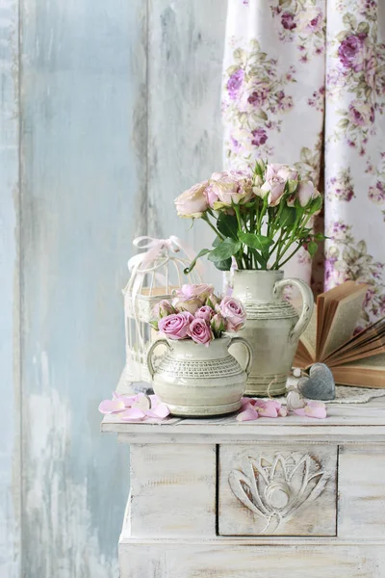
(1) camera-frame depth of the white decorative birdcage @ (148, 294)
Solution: Around 1.742 m.
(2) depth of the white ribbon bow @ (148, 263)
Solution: Around 1.711 m.
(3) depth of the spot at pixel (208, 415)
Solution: Around 1.447 m.
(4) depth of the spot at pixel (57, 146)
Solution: Around 1.963 m.
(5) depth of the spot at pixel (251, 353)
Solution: Around 1.501 m.
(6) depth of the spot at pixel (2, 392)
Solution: Around 1.994 m.
